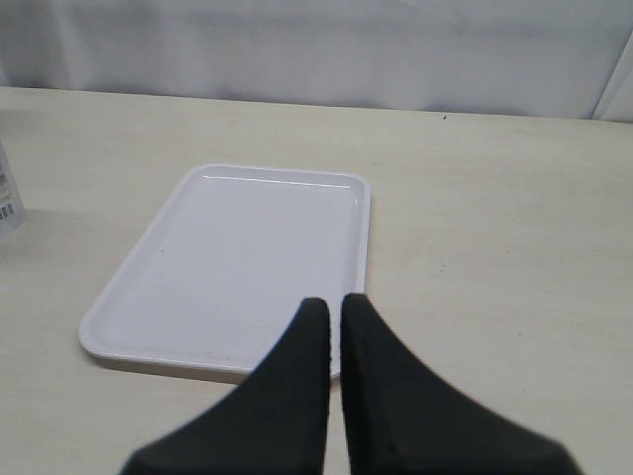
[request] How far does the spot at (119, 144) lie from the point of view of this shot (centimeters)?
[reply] around 60.3 cm
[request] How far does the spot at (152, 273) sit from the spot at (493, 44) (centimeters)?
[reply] around 51.6 cm
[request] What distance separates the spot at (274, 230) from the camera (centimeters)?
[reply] around 46.0 cm
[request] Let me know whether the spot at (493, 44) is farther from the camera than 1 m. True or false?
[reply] false
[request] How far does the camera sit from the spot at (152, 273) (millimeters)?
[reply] around 408 mm
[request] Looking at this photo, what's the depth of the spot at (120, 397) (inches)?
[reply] around 12.4 in
